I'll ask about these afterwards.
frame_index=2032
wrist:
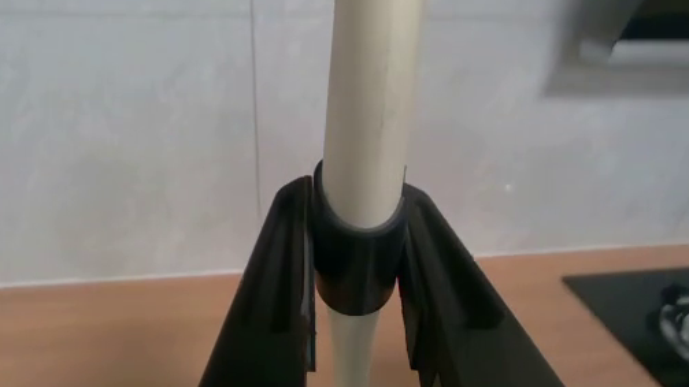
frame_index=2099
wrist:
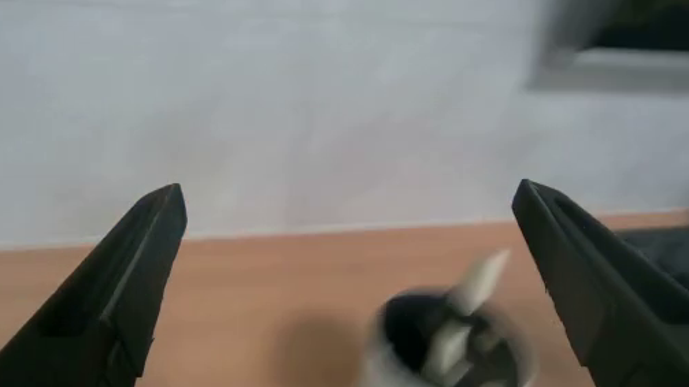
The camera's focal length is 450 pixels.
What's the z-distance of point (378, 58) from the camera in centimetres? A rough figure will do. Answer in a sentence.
The depth of point (378, 58) is 74 cm.
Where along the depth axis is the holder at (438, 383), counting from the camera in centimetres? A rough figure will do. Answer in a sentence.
From where the picture was taken, the holder at (438, 383) is about 38 cm away.
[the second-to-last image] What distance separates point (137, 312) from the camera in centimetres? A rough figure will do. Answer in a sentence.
From the look of it, point (137, 312) is 59 cm from the camera.
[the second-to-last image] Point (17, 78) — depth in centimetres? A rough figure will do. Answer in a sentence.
The distance between the lens and point (17, 78) is 51 cm.
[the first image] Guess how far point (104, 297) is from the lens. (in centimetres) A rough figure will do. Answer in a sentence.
Seen from the camera, point (104, 297) lies at a depth of 61 cm.
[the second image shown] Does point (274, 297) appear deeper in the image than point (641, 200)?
No.
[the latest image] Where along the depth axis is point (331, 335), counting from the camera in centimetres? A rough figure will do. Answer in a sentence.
Point (331, 335) lies at roughly 64 cm from the camera.
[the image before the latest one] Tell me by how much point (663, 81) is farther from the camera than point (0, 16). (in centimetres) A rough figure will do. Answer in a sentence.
Depth-wise, point (663, 81) exceeds point (0, 16) by 26 cm.
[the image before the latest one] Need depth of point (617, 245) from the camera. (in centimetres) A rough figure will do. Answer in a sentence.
In camera coordinates, point (617, 245) has a depth of 91 cm.
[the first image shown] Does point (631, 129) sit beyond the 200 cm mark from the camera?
No.
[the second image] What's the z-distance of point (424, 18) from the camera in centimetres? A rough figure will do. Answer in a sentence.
In camera coordinates, point (424, 18) has a depth of 73 cm.
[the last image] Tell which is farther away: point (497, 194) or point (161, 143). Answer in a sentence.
Between point (161, 143) and point (497, 194), the one that lies farther from the camera is point (497, 194).
